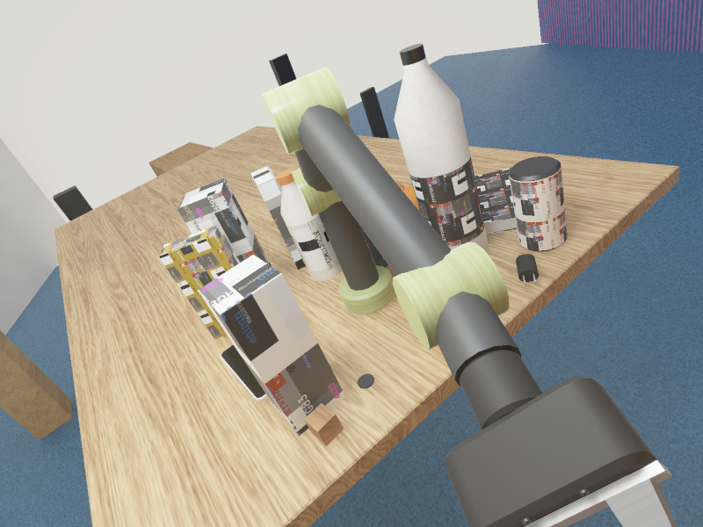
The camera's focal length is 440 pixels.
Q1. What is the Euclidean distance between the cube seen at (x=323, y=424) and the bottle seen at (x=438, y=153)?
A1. I'd say 14.2 in.

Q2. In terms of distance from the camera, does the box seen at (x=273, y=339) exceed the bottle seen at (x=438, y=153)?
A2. no

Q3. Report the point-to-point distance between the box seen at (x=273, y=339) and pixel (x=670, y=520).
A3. approx 13.4 in

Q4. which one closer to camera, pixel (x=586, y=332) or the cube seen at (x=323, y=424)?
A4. The cube seen at (x=323, y=424) is the nearer one.

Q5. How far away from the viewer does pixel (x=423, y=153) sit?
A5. 22.8 in from the camera.

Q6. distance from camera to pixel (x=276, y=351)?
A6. Around 18.2 in.

